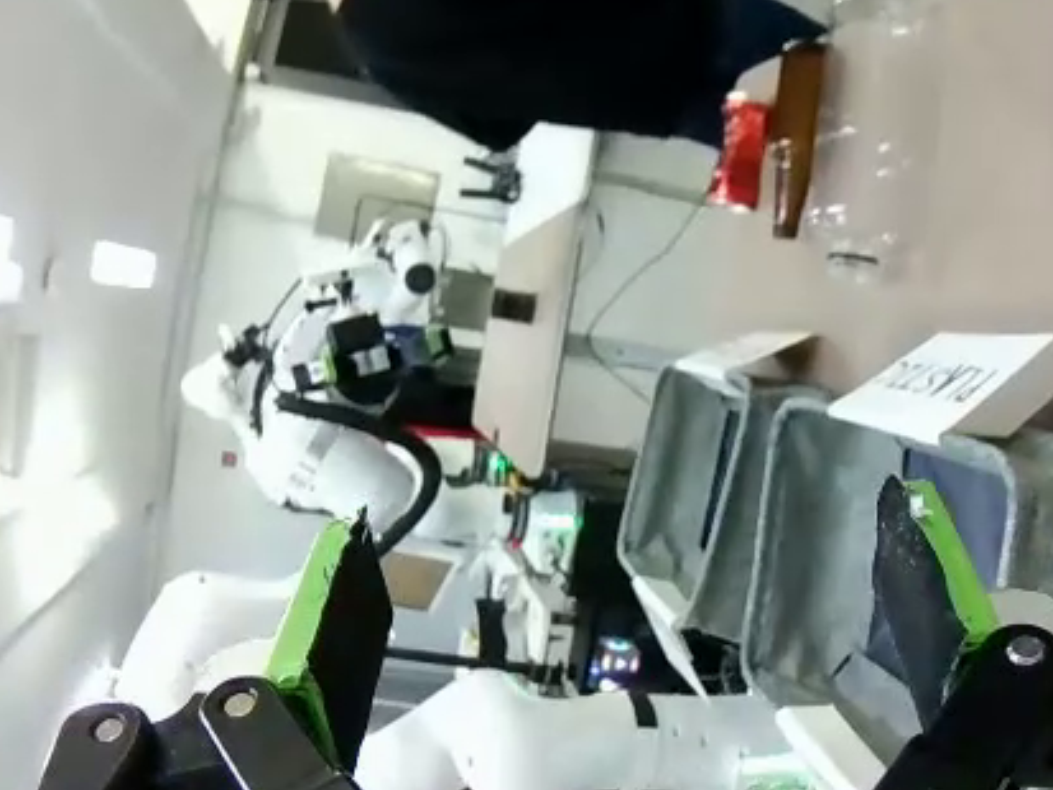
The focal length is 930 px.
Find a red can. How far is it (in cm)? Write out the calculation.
Position in the image: (743, 151)
Opposite edges: (732, 207), (752, 100)
Span in pixels = √((752 − 732)² + (207 − 100)²) = 109 px
Real span ≈ 12.5 cm
Depth = focal length × real span ÷ span in pixels = 930 × 12.5 ÷ 109 = 106.7 cm
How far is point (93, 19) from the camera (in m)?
3.050
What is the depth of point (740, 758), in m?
0.897
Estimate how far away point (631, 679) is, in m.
2.397
